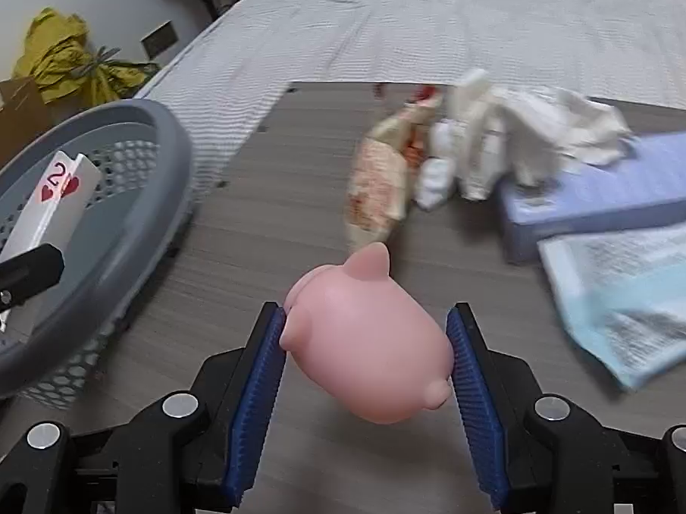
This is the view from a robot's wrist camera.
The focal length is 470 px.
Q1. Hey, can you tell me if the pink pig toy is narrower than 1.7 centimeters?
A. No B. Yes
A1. A.

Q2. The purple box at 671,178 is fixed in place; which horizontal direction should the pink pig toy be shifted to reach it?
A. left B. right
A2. B.

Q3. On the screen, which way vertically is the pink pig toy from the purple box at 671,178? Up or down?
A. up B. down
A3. B.

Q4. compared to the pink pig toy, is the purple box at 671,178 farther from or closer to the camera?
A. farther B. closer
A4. A.

